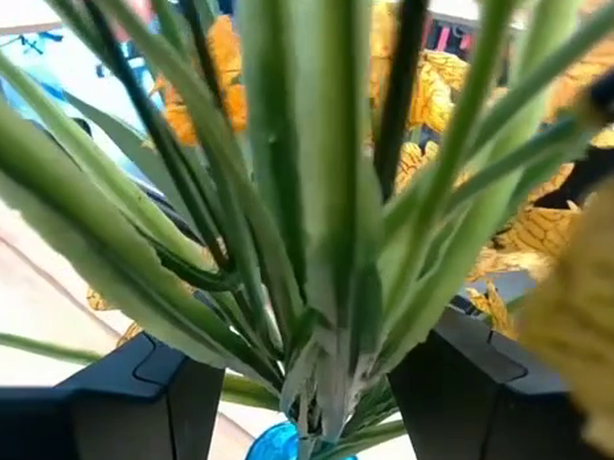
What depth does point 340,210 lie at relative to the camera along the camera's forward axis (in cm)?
6.5

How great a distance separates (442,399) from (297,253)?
1.42 inches

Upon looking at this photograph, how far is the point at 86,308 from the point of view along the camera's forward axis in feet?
1.242

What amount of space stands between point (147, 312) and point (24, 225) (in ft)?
1.598

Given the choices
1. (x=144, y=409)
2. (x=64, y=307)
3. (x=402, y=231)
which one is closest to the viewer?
(x=144, y=409)

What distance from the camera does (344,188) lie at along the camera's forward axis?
0.207ft

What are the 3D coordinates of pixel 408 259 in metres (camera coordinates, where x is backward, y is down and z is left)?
(-0.074, 0.005, -0.017)

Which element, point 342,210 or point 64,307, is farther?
point 64,307

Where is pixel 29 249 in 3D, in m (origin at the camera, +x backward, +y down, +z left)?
(-0.429, 0.020, 0.293)

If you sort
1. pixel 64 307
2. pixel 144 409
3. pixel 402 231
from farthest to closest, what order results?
pixel 64 307
pixel 402 231
pixel 144 409

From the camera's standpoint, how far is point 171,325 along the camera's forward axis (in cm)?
7.1

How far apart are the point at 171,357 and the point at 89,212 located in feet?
0.082

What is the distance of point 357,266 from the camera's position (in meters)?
0.069

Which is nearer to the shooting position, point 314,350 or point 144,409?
point 144,409

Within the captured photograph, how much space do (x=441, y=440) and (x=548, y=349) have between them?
2.7cm

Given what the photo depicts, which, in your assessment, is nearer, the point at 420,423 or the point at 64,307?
the point at 420,423

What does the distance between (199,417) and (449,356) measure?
0.044 metres

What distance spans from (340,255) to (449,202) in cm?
1.9

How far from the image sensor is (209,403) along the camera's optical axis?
81 millimetres

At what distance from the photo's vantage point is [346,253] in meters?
0.068

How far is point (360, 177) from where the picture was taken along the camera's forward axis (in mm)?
63

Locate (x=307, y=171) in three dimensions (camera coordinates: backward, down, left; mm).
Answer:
(-63, -9, 0)

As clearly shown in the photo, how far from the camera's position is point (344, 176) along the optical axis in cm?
6.2
